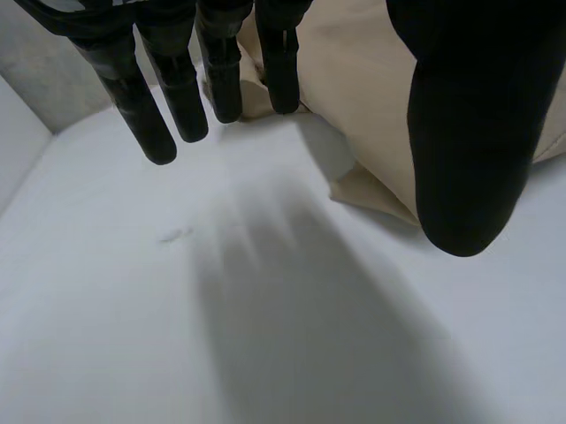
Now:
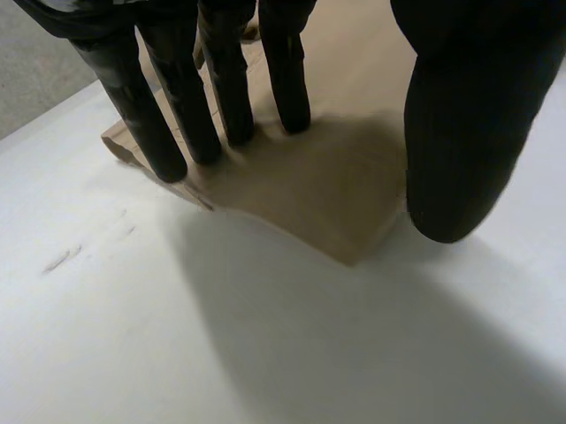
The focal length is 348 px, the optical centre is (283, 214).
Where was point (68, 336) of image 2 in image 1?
[184, 300]
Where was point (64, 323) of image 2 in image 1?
[180, 289]
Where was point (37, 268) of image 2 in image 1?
[155, 238]
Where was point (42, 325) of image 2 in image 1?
[163, 286]
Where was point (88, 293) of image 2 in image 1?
[199, 270]
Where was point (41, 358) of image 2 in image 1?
[164, 311]
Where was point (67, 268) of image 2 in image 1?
[181, 245]
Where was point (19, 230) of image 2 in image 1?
[136, 201]
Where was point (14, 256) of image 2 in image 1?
[135, 223]
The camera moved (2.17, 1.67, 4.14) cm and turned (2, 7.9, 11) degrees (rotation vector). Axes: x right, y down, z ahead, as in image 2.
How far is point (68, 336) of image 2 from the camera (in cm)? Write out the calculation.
Same point in image 1: (184, 300)
Lens distortion: small
Corrected for the turn = (184, 300) rotated by (-2, -7.9, -11) degrees = (150, 341)
Disparity in x = 150 - 68 = 82 px
Pixels from centre = 150 - 283 = -133 px
Depth = (focal length × move right - pixels from centre × move ahead) / disparity = (348 × 2.17 - (-133) × 4.14) / 82 = (755.16 - (-550.62)) / 82 = 1305.78 / 82 = 15.9 cm
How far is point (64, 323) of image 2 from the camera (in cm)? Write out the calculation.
Same point in image 1: (180, 289)
Lens distortion: small
Corrected for the turn = (180, 289) rotated by (-2, -7.9, -11) degrees = (143, 330)
Disparity in x = 143 - 64 = 79 px
Pixels from centre = 143 - 283 = -140 px
Depth = (focal length × move right - pixels from centre × move ahead) / disparity = (348 × 2.17 - (-140) × 4.14) / 79 = (755.16 - (-579.6)) / 79 = 1334.76 / 79 = 16.9 cm
